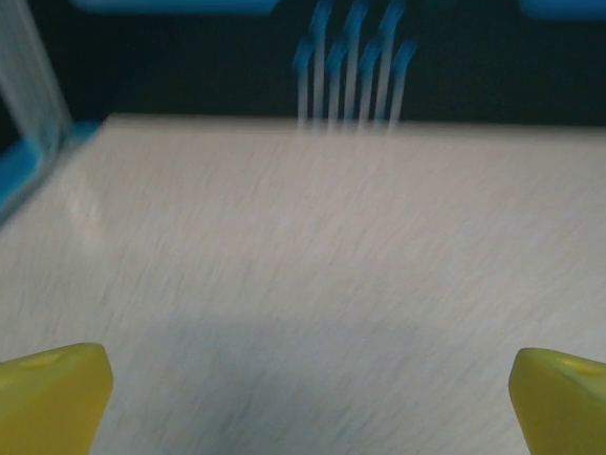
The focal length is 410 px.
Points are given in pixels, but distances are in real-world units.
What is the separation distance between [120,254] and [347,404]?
0.691 feet

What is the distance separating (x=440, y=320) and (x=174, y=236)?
0.717ft

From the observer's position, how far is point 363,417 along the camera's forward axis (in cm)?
22.6

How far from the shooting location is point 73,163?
0.434 m

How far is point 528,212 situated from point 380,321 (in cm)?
19.5

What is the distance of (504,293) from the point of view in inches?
11.62

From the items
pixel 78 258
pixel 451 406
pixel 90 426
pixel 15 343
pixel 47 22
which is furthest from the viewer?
pixel 47 22

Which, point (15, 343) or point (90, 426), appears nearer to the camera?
point (90, 426)

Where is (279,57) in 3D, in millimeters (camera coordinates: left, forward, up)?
(26, 453, 191)

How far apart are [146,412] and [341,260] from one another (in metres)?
0.168

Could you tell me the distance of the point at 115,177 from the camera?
41.1cm

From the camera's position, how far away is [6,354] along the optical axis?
0.256 meters

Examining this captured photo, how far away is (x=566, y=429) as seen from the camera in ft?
0.246

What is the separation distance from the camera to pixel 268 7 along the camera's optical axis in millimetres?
422

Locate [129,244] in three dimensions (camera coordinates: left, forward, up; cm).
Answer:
(14.2, 33.4, -1.4)

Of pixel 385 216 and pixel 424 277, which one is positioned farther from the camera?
pixel 385 216

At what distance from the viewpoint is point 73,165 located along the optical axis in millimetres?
430

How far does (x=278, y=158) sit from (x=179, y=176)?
105mm

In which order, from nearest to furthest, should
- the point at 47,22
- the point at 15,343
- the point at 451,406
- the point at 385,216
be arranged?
the point at 451,406 → the point at 15,343 → the point at 385,216 → the point at 47,22

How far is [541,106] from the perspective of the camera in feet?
1.525

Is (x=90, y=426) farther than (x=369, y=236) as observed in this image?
No

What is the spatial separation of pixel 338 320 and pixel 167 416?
0.389 ft

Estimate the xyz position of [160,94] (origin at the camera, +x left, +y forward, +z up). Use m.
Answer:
(0.173, 0.491, 0.161)
